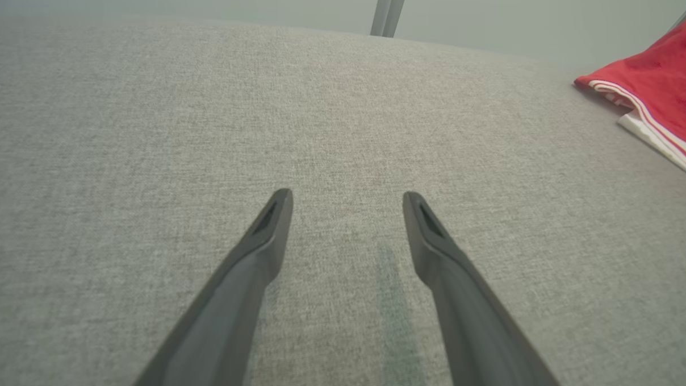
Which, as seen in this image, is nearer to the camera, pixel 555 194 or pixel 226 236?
pixel 226 236

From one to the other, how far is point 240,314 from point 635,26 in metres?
1.235

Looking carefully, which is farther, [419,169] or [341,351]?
[419,169]

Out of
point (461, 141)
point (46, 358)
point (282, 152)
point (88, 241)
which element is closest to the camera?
point (46, 358)

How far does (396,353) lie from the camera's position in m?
0.096

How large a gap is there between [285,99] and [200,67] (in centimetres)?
6.5

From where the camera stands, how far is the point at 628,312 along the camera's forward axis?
4.76 inches

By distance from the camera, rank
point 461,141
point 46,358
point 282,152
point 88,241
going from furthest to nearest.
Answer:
point 461,141 → point 282,152 → point 88,241 → point 46,358

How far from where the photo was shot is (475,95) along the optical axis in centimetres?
21.7

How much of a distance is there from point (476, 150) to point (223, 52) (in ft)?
0.623

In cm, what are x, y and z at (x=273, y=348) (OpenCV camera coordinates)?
(-2.3, 5.1, 9.0)

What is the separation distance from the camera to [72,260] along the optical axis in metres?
0.093

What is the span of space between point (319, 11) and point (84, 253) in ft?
1.831

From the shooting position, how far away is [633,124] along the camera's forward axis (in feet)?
0.769

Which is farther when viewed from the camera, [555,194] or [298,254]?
[555,194]

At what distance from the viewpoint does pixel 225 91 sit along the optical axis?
165 mm

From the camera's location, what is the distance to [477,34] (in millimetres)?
648

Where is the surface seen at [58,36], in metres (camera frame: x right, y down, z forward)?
(-0.206, -0.113, 0.180)

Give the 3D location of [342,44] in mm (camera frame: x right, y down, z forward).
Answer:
(0, -136, 246)

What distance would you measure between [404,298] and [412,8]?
2.100ft

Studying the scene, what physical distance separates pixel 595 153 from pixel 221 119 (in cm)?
25.6

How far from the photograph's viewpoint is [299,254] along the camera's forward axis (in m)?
0.110

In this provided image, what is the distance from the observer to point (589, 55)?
0.790 metres
